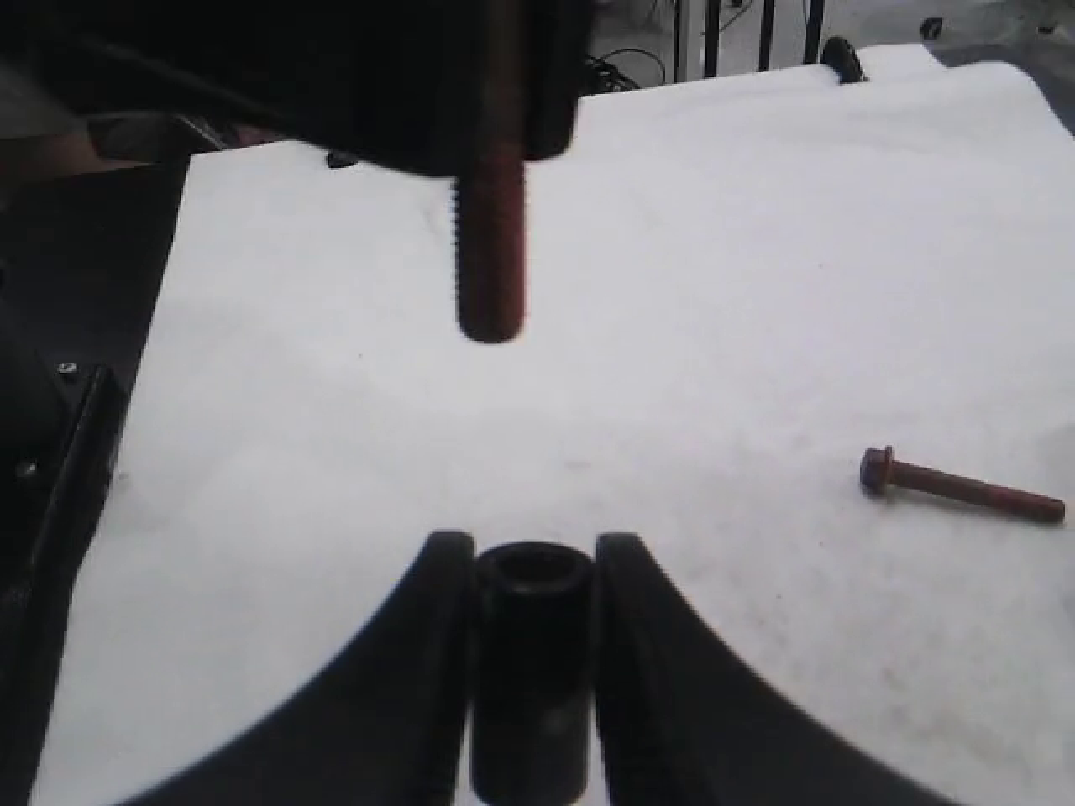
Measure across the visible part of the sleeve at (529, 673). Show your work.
Actual size ~ 1.5 cm
Edge pixels: (476, 672), (594, 675)
Size in the image = sqrt((594 - 476)**2 + (675 - 672)**2) = 118 px
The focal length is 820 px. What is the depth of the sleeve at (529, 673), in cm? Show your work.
Depth = focal length * actual size / size in the image = 820 * 1.5 / 118 = 10.4 cm
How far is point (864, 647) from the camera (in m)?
0.290
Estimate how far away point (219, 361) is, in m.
0.438
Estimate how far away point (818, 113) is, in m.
0.607
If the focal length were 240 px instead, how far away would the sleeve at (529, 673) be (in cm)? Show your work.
Depth = focal length * actual size / size in the image = 240 * 1.5 / 118 = 3.1 cm
